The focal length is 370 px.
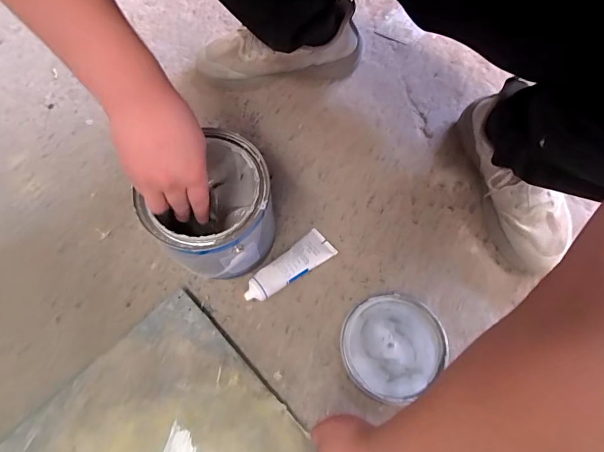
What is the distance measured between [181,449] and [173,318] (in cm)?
16.2

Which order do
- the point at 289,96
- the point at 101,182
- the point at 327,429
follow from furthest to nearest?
1. the point at 289,96
2. the point at 101,182
3. the point at 327,429

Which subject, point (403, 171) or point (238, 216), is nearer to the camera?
point (238, 216)

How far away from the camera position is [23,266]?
54.5 centimetres

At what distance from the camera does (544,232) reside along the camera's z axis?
0.525 meters

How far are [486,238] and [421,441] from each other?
1.297 feet

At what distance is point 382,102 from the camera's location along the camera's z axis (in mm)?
646

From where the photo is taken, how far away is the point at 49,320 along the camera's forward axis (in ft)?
1.688

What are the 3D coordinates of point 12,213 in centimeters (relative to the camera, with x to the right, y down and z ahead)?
(-45.9, -2.1, 57.2)

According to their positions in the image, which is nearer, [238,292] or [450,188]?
[238,292]

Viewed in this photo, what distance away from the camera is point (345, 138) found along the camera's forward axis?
0.627 meters

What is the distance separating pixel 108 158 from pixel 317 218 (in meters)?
0.363

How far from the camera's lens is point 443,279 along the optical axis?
550mm

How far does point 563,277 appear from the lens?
0.636 ft

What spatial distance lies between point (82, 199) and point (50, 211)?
0.167 feet

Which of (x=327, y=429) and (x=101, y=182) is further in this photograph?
(x=101, y=182)

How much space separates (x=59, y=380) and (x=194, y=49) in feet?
1.926

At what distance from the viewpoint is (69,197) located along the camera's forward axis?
583 mm

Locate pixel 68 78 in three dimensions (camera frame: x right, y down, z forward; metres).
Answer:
(-0.425, -0.269, 0.659)

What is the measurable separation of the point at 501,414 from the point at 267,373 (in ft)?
1.171

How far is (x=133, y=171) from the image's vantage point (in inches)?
13.63

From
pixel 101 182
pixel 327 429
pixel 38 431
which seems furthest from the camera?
pixel 101 182

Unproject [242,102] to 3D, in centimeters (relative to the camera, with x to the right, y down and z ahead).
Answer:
(-10.7, -22.0, 65.1)
